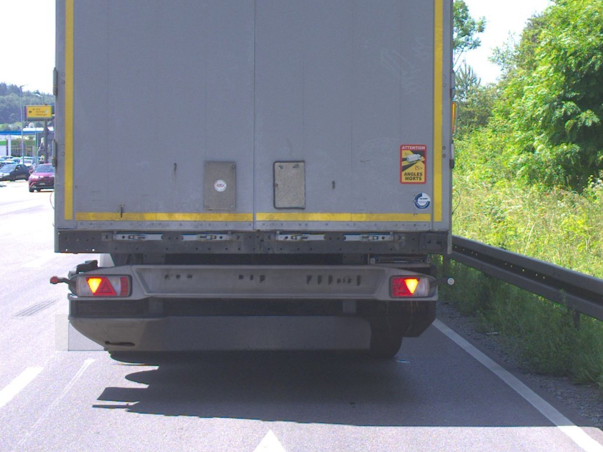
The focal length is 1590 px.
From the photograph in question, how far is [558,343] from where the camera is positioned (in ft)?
42.0

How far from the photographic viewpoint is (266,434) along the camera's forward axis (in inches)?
376

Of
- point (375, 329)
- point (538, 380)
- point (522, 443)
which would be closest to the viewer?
point (522, 443)

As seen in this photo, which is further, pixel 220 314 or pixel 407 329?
pixel 220 314

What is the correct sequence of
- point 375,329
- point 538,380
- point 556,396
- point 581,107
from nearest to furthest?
point 375,329
point 556,396
point 538,380
point 581,107

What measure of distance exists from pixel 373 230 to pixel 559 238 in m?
16.5

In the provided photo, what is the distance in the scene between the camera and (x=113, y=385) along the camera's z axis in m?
10.5

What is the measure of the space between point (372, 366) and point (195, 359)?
57.8 inches

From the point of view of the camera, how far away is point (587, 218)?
24814mm

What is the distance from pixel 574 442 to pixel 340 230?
2.12m

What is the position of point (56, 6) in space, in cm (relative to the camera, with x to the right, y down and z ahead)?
(-155, -139, 1004)

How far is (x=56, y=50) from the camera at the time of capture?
32.8ft

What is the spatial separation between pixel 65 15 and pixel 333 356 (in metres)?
4.27

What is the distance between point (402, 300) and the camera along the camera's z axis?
33.7 ft

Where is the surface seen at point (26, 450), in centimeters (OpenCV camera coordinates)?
(-153, 125, 887)

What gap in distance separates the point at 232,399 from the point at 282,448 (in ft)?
6.15

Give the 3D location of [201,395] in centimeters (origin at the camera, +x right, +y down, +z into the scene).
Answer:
(-69, 115, 1087)

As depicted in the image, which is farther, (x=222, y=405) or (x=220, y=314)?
(x=220, y=314)

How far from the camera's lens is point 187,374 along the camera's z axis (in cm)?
1204

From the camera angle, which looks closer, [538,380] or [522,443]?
[522,443]

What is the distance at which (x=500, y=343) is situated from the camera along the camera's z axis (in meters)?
14.8

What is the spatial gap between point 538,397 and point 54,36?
13.5 ft

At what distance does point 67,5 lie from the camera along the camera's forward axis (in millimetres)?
9996
